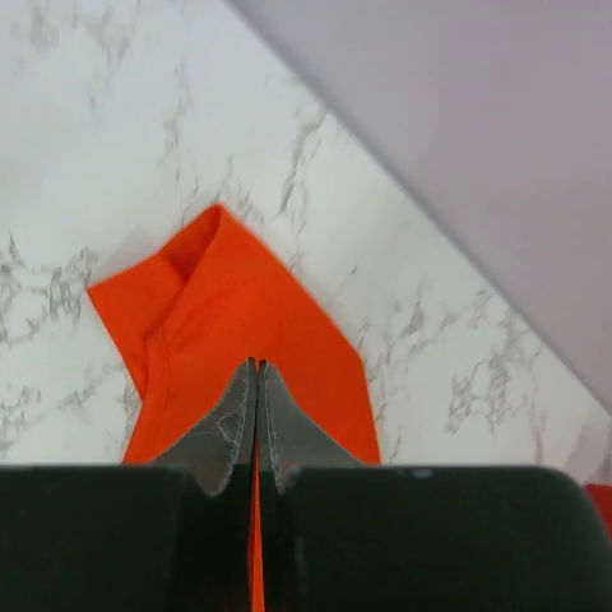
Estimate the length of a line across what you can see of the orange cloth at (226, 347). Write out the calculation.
True span ≈ 15.4 cm
Opposite edges: (129, 369), (334, 325)
Apparent span = √((334 − 129)² + (369 − 325)²) = 210 px
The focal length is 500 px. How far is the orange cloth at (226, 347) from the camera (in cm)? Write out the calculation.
Distance = focal length × true span / apparent span = 500 × 15.4 / 210 = 36.7 cm
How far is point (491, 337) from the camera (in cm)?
44.8
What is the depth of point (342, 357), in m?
0.38
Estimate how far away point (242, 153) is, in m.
0.38
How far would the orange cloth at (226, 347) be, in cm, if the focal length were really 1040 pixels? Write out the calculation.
Distance = focal length × true span / apparent span = 1040 × 15.4 / 210 = 76.3 cm
